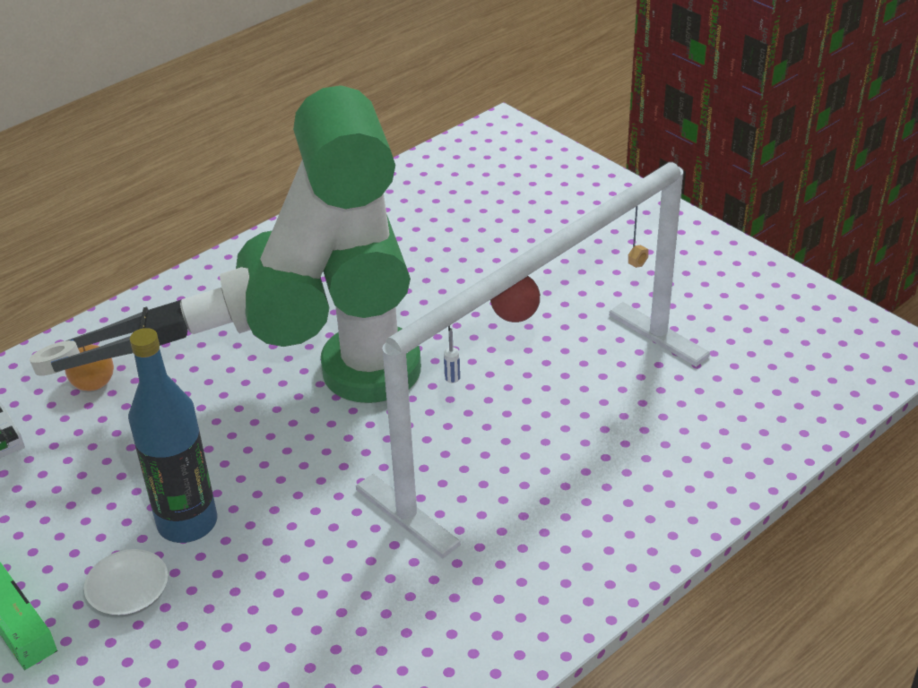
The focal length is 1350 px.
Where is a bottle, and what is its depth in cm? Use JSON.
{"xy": [169, 447], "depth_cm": 155.6}
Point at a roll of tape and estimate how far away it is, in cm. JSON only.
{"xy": [50, 356], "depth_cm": 172.2}
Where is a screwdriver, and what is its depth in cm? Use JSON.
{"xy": [451, 361], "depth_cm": 157.9}
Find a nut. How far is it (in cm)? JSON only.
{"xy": [637, 256], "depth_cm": 175.6}
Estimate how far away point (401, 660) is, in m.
1.522
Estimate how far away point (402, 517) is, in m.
1.665
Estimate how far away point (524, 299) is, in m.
1.594
